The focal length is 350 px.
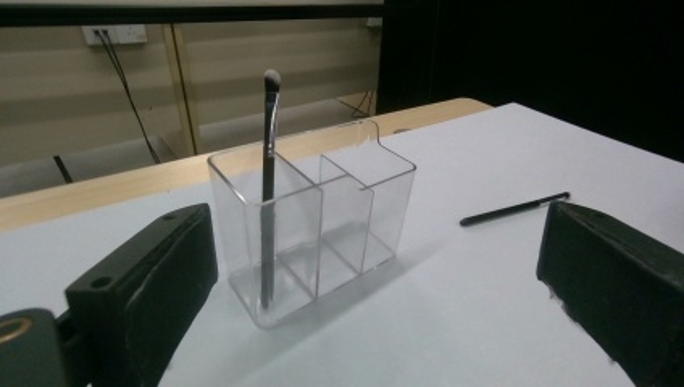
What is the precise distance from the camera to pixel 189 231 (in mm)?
78

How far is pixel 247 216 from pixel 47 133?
4.237 ft

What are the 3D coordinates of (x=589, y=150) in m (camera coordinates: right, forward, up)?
(0.351, 0.494, 0.061)

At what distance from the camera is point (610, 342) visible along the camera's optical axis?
2.82 inches

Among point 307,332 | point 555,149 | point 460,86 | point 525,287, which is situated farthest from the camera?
point 460,86

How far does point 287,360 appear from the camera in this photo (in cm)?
21.1

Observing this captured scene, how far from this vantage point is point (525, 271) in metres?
0.288

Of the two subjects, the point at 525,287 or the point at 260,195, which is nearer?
the point at 260,195

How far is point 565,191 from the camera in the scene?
0.398m

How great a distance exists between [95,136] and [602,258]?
1448 mm

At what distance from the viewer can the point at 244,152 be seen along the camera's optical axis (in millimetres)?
216

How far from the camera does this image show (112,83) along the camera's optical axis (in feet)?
3.754

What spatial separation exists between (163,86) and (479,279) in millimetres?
1319

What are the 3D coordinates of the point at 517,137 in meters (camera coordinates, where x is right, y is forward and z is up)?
(0.256, 0.513, 0.082)

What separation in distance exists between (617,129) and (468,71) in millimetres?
553

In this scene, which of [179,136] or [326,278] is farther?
[179,136]

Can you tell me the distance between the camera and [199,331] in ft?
0.727

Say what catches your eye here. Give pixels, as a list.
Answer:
- clear plastic organiser (318, 218)
